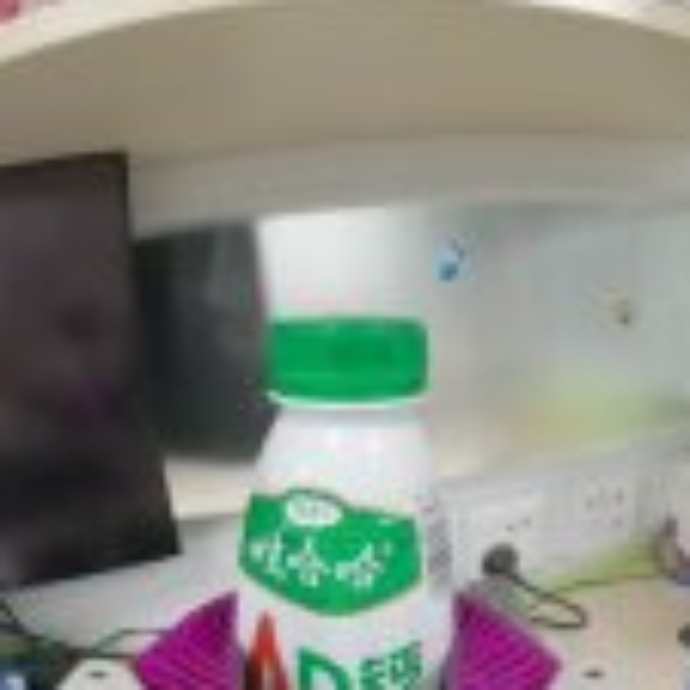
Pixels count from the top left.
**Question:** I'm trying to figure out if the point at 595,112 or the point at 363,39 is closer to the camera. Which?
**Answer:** The point at 363,39.

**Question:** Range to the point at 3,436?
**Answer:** About 32.5 cm.

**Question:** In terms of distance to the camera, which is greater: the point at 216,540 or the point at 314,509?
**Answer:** The point at 216,540.

